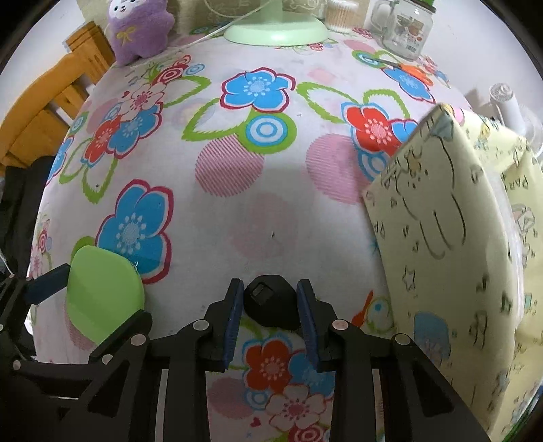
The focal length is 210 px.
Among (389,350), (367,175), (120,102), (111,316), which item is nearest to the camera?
(389,350)

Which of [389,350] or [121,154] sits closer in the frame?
[389,350]

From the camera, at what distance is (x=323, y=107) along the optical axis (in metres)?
0.166

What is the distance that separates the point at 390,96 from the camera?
175 millimetres

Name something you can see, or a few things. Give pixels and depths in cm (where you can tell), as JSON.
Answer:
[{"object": "small black block", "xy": [269, 301], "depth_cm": 11.5}, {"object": "purple plush toy", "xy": [135, 31]}, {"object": "yellow printed box", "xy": [441, 221], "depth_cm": 6.3}]

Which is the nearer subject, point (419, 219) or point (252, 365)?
point (419, 219)

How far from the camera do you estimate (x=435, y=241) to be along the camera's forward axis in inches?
2.69

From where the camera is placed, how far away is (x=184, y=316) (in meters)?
0.123

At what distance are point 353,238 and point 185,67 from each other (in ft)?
0.955

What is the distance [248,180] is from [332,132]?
0.275ft

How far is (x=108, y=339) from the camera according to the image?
7.3 centimetres

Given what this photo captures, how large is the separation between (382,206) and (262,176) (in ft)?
0.278

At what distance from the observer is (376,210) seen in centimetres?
12.2

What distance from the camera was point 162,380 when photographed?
105 mm

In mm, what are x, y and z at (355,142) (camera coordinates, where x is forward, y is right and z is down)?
(155, 72, -76)

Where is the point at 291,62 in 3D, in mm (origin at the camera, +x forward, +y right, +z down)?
(191, 26, -206)

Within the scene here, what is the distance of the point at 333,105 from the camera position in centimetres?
16.7

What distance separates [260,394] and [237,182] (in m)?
0.148
